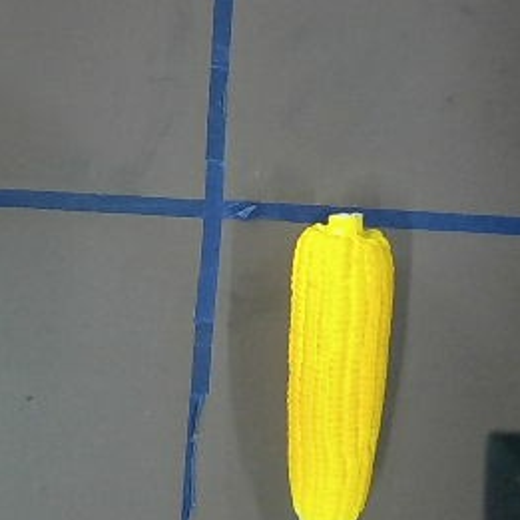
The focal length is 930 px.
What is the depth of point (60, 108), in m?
0.492
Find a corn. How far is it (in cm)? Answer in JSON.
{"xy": [339, 303], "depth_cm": 45.4}
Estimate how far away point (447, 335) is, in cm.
49.8
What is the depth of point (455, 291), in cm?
49.7
